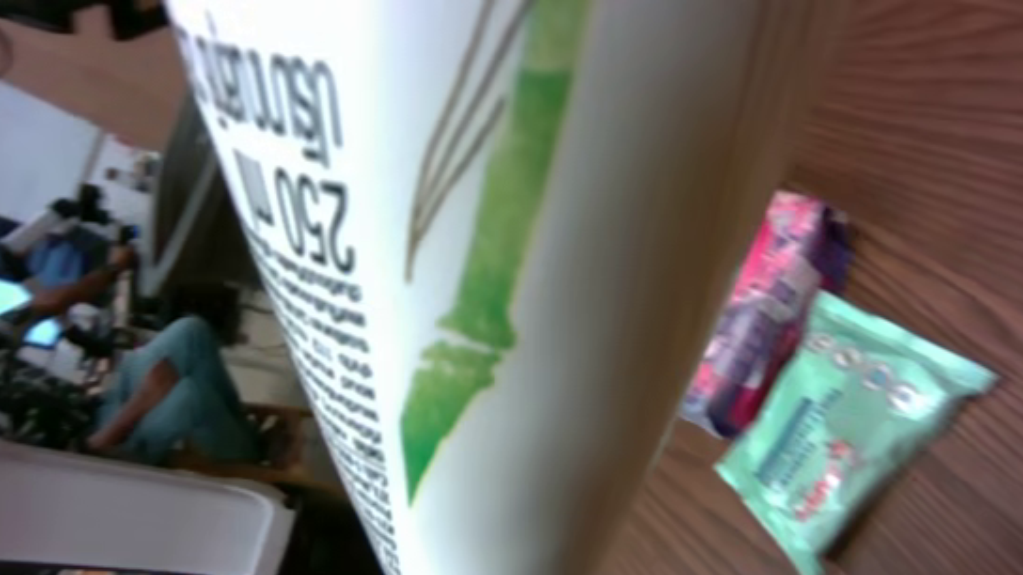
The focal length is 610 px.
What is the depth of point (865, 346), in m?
0.30
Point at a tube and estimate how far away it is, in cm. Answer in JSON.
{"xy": [504, 158], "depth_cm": 4.7}
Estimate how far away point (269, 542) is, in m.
0.40
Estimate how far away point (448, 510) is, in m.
0.06
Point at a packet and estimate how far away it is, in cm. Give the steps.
Position in the image: (873, 386)
Edges: (753, 510), (911, 333)
Span in the image = √((911 - 753)² + (510 - 333)²) = 237 px
True span ≈ 11.6 cm
Distance = focal length × true span / span in the image = 610 × 11.6 / 237 = 29.9 cm
